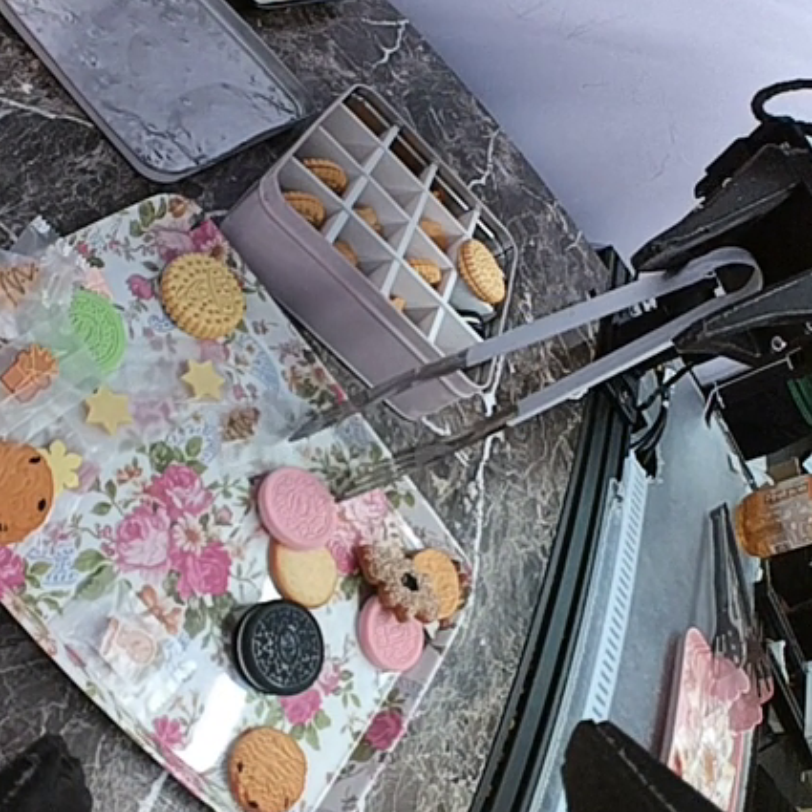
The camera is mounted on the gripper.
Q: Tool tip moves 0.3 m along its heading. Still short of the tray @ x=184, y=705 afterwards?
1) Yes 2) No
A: 2
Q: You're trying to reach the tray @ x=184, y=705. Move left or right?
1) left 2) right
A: 1
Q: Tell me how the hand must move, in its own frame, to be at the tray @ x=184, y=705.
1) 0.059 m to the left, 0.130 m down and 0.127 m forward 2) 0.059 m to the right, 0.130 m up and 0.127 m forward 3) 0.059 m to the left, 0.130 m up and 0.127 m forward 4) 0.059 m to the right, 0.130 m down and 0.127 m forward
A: 1
